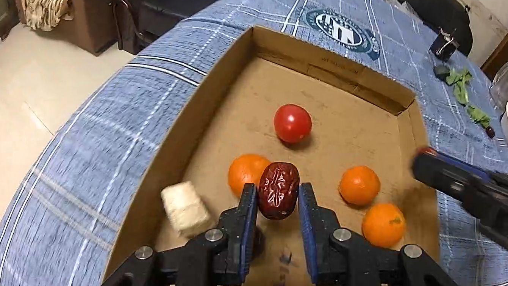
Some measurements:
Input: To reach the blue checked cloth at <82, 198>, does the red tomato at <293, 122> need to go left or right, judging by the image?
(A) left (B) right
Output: A
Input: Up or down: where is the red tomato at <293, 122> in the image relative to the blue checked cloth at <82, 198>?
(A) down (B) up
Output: B
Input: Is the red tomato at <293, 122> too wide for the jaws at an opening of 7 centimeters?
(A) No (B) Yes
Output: A
